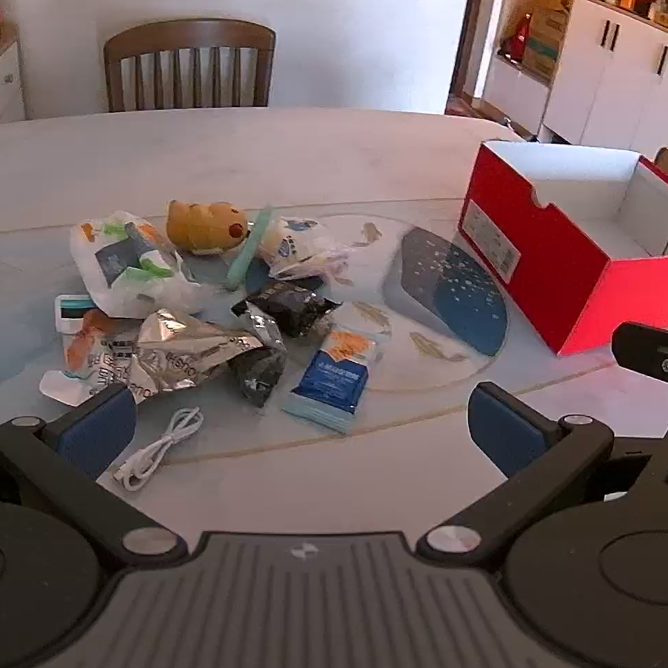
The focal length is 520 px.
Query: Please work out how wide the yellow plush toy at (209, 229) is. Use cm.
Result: About 5cm, judging by the image.
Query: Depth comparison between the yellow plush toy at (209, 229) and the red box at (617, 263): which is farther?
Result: The yellow plush toy is the farther one.
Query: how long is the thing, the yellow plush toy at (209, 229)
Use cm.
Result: Around 7cm, longest side.
